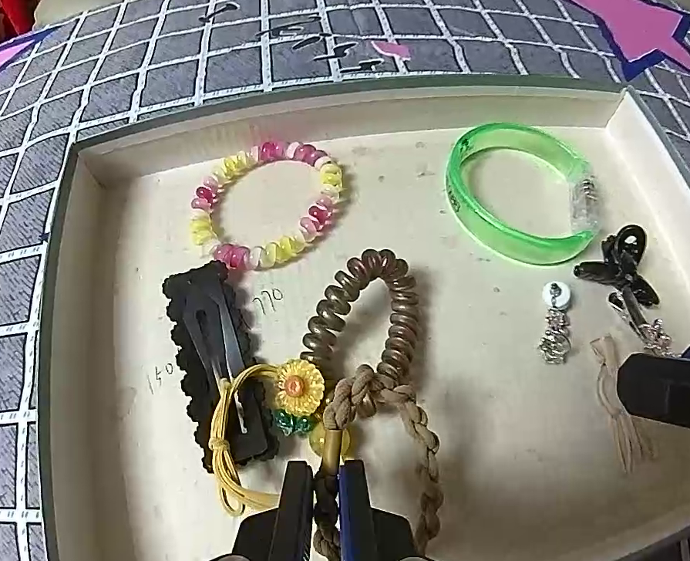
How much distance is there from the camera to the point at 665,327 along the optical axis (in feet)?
0.608

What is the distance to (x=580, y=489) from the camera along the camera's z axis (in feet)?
0.499

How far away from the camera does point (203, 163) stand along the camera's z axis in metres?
0.223

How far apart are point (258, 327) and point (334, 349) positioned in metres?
0.031

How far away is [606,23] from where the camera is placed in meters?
0.320

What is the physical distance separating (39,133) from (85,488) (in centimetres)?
22.3

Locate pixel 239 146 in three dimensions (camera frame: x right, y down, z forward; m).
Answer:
(-0.050, -0.066, 0.221)

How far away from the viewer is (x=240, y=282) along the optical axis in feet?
0.623

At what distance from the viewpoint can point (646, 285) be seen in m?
0.181

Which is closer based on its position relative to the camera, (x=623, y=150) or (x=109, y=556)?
(x=109, y=556)

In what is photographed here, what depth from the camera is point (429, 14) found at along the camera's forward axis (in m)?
0.298

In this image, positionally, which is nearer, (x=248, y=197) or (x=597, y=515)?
(x=597, y=515)

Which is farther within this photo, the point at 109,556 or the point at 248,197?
the point at 248,197

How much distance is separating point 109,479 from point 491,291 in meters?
0.169

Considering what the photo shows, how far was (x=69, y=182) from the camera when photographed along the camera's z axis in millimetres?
184

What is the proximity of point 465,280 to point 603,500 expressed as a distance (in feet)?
0.346

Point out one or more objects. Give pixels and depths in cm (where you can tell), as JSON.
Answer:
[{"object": "black clip", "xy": [212, 359], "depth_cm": 16.6}, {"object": "beige hair clip", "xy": [621, 413]}, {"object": "cream tray", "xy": [486, 544], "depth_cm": 14.3}, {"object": "brown braided hair tie", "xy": [420, 436]}, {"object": "sunflower tie", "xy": [297, 390]}, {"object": "pink-yellow bead bracelet", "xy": [270, 204]}]

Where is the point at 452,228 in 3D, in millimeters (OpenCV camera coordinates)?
(47, -24, 204)
